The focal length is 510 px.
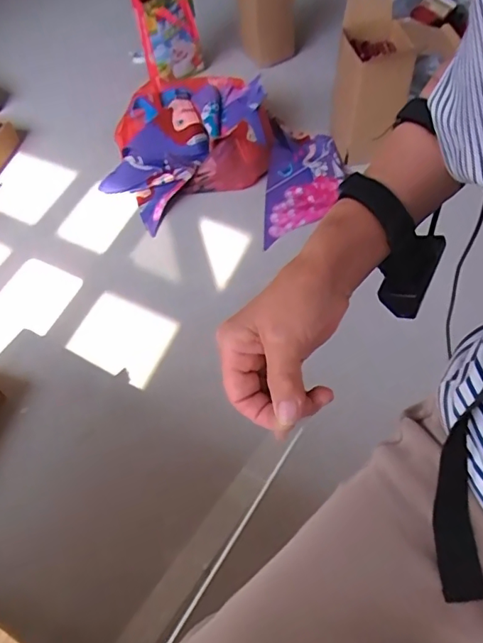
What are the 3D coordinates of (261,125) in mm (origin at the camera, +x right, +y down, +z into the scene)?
(52, -505, 1306)

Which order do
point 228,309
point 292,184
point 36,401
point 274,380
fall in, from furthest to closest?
point 292,184
point 228,309
point 36,401
point 274,380

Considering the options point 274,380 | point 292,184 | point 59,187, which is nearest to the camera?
point 274,380

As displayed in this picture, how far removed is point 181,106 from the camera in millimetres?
1388

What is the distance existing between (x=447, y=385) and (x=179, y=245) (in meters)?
0.92

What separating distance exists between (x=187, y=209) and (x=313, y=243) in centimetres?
100.3

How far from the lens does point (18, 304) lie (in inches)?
50.78

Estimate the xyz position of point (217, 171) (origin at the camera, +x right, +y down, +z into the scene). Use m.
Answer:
(-0.062, -0.390, 1.319)

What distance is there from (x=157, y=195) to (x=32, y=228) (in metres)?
0.33

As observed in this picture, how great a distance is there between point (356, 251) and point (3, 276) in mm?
1136

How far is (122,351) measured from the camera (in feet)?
3.67

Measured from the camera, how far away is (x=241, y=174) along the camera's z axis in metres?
1.33

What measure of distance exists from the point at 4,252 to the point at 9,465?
2.164 ft

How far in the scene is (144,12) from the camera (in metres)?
1.35

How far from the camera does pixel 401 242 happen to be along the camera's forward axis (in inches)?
14.96

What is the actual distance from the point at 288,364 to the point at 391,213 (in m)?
0.14

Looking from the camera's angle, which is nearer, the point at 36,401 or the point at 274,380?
the point at 274,380

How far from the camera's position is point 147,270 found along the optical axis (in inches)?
48.76

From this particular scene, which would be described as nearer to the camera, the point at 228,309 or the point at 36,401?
the point at 36,401

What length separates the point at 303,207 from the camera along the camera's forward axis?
129.9cm

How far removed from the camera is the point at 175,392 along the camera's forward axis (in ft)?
3.71

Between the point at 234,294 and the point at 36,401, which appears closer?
the point at 36,401

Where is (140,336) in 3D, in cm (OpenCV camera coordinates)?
(-22.5, 3.3, 113.8)
